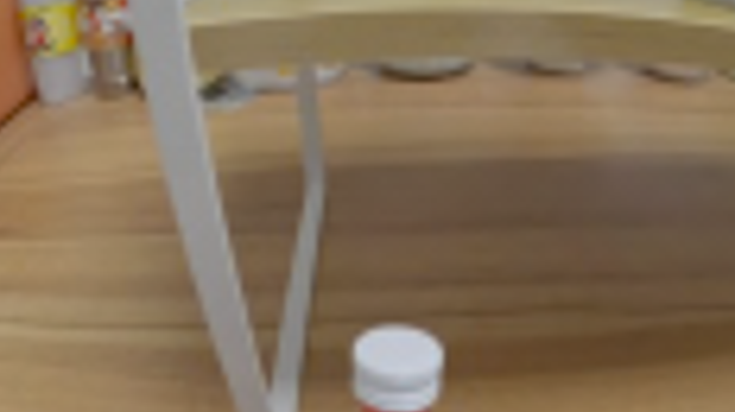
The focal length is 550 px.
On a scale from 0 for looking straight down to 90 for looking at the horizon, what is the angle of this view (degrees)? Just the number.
58
